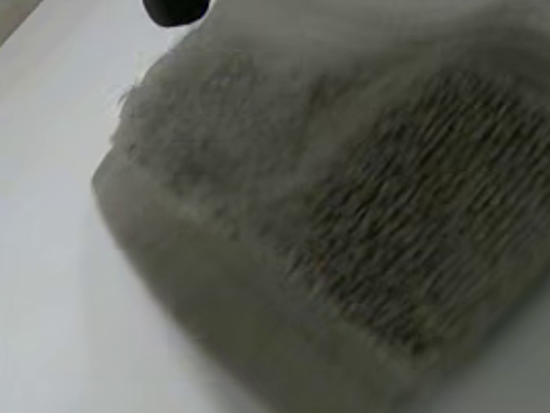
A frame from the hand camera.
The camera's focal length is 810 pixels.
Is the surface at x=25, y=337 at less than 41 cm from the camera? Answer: yep
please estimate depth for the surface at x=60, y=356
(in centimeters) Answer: 26.7 cm
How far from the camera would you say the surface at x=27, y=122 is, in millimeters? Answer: 443 mm
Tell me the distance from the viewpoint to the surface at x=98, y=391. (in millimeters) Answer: 242 mm
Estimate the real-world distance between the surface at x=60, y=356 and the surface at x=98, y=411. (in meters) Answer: 0.038 m
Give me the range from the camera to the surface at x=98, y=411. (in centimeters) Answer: 23.6 cm
